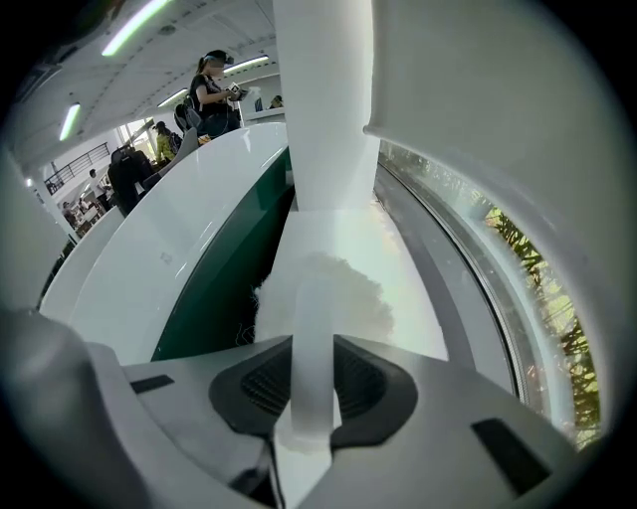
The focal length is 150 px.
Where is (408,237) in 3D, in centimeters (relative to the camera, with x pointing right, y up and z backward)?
(15.3, 3.5, -23.3)

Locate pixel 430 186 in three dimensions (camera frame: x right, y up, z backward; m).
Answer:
(0.276, 0.176, -0.300)

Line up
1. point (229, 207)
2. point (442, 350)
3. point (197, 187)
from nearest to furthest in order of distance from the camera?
point (442, 350) → point (229, 207) → point (197, 187)

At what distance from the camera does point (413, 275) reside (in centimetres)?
20.0

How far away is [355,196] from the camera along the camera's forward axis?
29.7 cm

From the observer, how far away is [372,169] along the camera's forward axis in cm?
25.5

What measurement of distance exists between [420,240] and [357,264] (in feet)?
0.348

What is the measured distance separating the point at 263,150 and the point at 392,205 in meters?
0.628

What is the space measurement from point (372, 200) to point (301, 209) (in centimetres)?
17.3

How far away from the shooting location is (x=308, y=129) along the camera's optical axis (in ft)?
0.710

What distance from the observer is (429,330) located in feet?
0.486

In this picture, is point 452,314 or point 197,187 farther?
point 197,187

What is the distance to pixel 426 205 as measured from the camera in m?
0.256

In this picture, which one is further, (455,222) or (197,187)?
(197,187)

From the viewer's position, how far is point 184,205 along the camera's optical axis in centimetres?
52.0

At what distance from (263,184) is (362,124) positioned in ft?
0.692

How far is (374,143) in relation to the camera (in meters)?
0.221

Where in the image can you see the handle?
[313,298]
